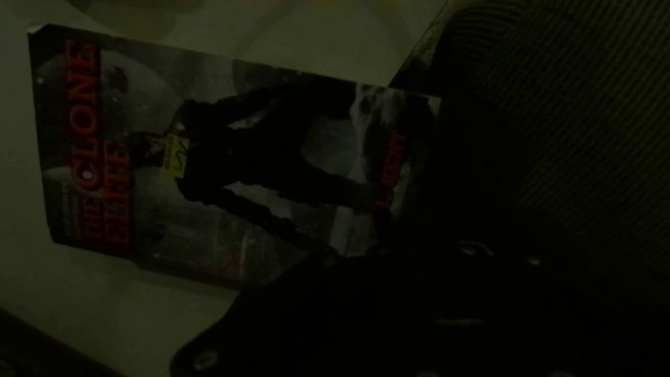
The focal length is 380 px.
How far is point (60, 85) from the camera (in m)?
0.17
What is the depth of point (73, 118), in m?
0.18
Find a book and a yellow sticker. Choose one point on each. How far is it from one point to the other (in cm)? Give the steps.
Book: at (231, 165), depth ~ 17.5 cm
Yellow sticker: at (178, 143), depth ~ 17.4 cm
Gap across the image ~ 2.6 cm
Depth gap = 17.5 - 17.4 = 0.1 cm
Distance = sqrt(gap across the image**2 + depth gap**2) = sqrt(2.6**2 + 0.1**2) = 2.6 cm
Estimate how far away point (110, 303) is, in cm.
23.7
